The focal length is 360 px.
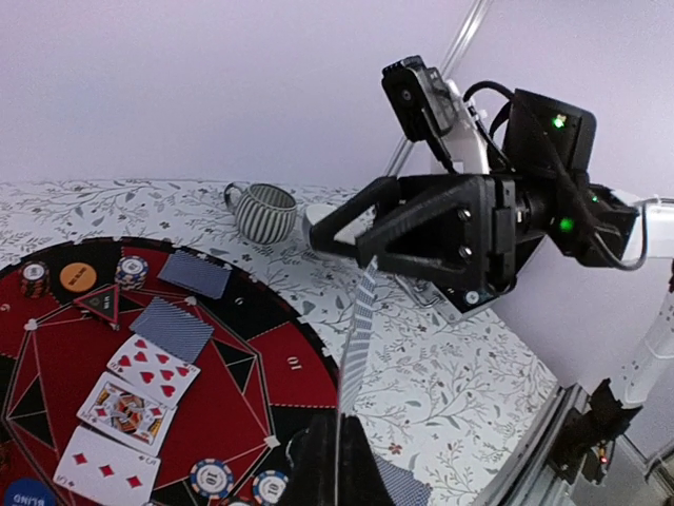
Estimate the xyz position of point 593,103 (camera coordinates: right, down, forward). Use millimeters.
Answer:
(557, -310, 589)

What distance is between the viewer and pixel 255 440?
0.319m

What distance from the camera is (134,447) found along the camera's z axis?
25.5 cm

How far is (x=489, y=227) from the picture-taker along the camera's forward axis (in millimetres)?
187

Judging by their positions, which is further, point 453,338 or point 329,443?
point 453,338

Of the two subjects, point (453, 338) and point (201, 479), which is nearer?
point (201, 479)

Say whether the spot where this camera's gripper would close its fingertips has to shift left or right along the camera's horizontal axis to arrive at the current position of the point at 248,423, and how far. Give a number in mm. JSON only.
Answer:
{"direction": "left", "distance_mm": 88}

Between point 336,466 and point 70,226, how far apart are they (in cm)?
52.5

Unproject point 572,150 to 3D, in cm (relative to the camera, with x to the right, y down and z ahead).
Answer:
(17.6, -7.2, 21.9)

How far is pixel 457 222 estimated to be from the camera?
18.8 centimetres

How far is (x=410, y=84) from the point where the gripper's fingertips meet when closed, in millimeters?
190

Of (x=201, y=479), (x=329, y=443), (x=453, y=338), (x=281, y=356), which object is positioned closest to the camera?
(x=329, y=443)

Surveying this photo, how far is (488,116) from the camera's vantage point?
0.784 m

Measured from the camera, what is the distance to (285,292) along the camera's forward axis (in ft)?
1.713

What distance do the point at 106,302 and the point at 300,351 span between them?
245mm

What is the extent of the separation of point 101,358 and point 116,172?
0.376m

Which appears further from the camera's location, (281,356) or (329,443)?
(281,356)

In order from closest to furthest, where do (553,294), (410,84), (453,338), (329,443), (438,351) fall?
(329,443) → (410,84) → (438,351) → (453,338) → (553,294)

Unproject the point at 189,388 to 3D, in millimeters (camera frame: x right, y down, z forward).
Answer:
(-150, 145, 333)

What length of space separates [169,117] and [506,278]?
579 mm

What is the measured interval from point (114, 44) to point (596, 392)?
0.933m

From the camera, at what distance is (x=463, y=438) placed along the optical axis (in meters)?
0.425

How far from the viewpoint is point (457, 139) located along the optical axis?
212 millimetres

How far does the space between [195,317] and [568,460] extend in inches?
23.98

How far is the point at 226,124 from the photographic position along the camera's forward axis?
2.064 ft

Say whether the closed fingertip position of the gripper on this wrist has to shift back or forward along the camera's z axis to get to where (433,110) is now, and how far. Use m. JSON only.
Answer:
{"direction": "forward", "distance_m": 0.106}

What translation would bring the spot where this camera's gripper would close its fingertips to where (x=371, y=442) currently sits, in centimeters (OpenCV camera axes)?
(4.3, 17.2, 27.9)
